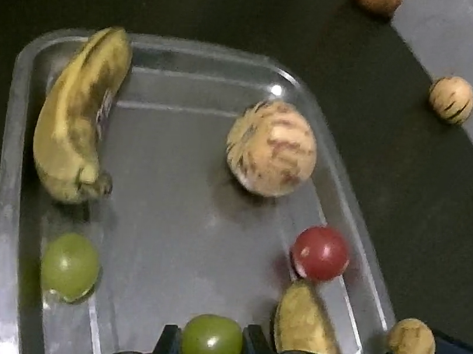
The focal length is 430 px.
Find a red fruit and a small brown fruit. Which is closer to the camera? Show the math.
Red fruit: at (320, 253), depth: about 22.1 cm
Small brown fruit: at (411, 342), depth: about 18.4 cm
Comparison: 18.4 < 22.1
Answer: small brown fruit
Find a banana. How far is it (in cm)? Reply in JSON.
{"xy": [82, 113], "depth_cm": 19.9}
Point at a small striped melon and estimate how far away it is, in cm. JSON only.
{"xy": [451, 98], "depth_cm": 38.1}
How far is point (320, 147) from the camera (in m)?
0.28
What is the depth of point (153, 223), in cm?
22.3
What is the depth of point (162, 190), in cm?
23.5
